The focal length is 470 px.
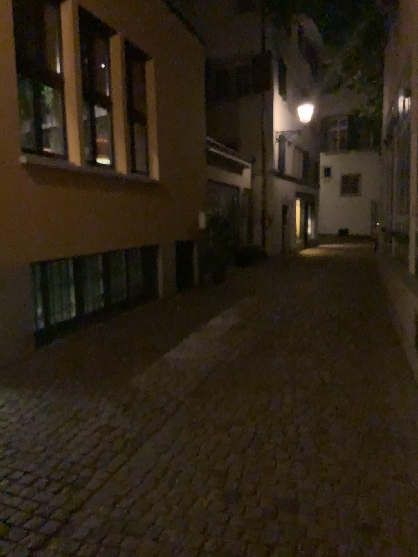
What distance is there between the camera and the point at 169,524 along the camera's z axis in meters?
2.33

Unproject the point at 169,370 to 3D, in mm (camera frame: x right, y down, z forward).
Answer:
(-374, 954, 4586)

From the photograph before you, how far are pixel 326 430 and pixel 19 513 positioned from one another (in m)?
1.95

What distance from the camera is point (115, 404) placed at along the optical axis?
12.3 ft

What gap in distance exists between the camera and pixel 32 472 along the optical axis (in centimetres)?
282

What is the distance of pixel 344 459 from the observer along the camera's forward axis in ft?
9.30

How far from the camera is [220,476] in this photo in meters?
2.72

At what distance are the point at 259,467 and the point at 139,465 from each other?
0.73 metres

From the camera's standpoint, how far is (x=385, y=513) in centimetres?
232

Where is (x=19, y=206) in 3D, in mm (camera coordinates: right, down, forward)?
(-1969, -686, 4898)

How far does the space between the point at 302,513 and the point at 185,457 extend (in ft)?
2.82

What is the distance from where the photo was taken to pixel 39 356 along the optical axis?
4.88m

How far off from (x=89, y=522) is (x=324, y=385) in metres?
2.33

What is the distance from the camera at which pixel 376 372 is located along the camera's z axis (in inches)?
169

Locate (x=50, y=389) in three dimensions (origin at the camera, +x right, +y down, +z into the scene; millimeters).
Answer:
(-1369, 1015, 4062)

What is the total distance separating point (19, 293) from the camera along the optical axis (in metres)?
4.89
